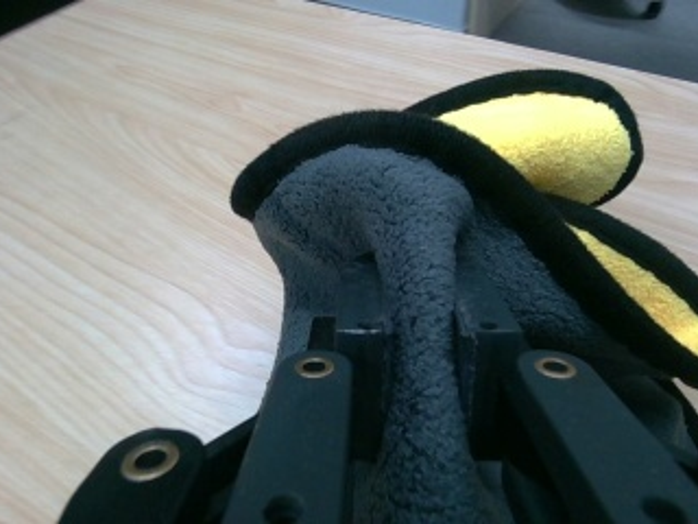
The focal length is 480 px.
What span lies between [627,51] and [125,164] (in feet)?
5.270

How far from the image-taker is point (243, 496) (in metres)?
0.048

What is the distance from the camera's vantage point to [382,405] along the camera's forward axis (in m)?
0.078

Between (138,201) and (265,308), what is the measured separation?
130 mm

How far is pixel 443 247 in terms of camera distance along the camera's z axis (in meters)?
0.089

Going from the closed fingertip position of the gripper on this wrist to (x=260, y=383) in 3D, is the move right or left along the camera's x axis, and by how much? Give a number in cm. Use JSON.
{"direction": "left", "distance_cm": 5.5}

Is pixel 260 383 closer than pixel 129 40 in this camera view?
Yes

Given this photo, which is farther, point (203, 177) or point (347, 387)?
point (203, 177)

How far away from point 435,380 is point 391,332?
0.011 m

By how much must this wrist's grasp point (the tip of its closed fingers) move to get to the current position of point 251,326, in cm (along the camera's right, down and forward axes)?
(-6.3, 2.7, 13.5)

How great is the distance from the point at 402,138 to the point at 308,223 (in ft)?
0.096

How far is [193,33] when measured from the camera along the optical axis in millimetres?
467

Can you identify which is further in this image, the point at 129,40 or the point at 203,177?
the point at 129,40

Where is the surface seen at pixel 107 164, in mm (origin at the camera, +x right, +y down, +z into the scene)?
(-173, -70, 346)

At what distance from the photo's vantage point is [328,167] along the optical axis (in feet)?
0.335

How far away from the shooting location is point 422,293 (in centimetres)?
8.4

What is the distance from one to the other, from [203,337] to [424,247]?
185 mm

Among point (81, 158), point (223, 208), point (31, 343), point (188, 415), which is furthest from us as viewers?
point (81, 158)

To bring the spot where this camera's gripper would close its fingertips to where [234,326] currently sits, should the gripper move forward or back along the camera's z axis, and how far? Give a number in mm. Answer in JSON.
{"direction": "forward", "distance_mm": 136}

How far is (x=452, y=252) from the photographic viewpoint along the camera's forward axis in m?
0.090

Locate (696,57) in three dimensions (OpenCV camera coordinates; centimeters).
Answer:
(104.7, -61.4, 137.3)

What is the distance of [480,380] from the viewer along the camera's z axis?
0.073 meters

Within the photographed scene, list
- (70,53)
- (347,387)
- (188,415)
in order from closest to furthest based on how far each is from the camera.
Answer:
1. (347,387)
2. (188,415)
3. (70,53)

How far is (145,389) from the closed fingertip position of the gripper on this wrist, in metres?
0.171

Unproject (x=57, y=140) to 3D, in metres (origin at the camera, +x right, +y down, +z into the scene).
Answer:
(-0.224, -0.093, 0.371)

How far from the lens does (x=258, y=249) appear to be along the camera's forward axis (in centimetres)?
28.0
